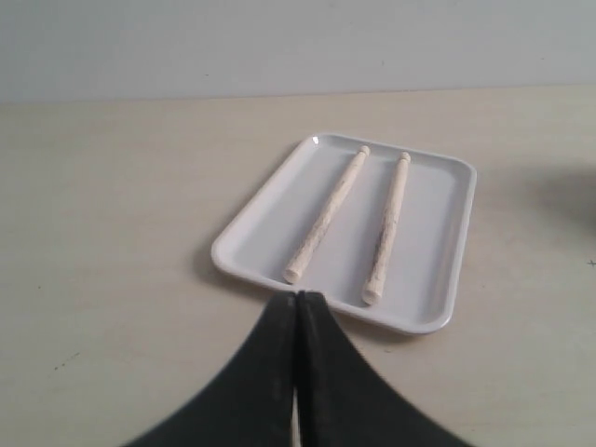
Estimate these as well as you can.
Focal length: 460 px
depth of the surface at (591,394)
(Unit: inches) 11.5 inches
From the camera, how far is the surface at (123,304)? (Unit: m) 0.350 metres
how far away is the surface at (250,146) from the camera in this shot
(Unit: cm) 55.2 centimetres
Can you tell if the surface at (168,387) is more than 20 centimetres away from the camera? Yep
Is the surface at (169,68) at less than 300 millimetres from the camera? Nope
